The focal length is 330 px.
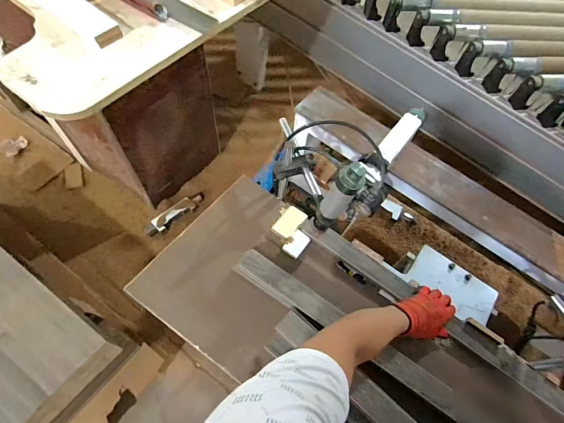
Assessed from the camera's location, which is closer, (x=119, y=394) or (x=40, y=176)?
(x=119, y=394)

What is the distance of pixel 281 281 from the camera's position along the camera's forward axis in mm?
667

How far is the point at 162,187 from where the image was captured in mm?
1582

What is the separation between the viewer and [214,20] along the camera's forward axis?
2.681 feet

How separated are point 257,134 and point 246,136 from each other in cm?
6.7

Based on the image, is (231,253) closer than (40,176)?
Yes

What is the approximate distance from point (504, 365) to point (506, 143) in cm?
92.7

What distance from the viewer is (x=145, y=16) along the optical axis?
0.81m

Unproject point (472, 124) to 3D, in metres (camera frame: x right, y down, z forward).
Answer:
(0.772, -0.350, 1.311)

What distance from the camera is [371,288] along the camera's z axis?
73.8 centimetres

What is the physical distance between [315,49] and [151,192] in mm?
985

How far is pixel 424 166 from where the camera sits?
94.4cm

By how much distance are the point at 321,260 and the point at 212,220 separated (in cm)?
27.3

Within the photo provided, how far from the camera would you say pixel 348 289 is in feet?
2.44

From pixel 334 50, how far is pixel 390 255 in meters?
0.95

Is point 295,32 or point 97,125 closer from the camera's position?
point 97,125

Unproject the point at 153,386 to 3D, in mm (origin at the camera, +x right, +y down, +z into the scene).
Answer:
(-491, 685, 1300)

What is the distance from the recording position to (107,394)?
1.17m

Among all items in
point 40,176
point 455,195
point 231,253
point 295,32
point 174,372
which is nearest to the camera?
point 231,253

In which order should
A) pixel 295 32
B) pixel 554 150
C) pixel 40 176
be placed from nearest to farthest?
pixel 554 150 < pixel 295 32 < pixel 40 176

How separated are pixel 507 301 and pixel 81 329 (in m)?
1.33

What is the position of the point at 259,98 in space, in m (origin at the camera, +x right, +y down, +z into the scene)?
(-0.124, -0.681, 2.114)

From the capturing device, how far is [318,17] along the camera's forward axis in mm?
1459
